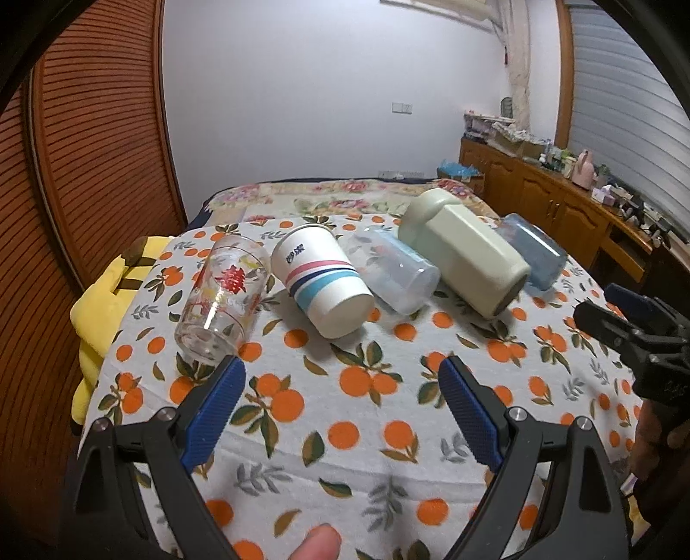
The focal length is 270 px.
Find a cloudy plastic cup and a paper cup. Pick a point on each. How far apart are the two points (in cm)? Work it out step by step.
Cloudy plastic cup: at (390, 274), depth: about 22.8 cm
Paper cup: at (321, 284), depth: about 19.8 cm
Gap across the image: about 5.8 cm
Depth gap = 22.8 - 19.8 = 3.0 cm
Straight-line distance = sqrt(gap across the image^2 + depth gap^2) = sqrt(5.8^2 + 3.0^2) = 6.5 cm
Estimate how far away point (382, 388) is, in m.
0.186
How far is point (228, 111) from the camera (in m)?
1.543
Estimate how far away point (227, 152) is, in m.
1.755
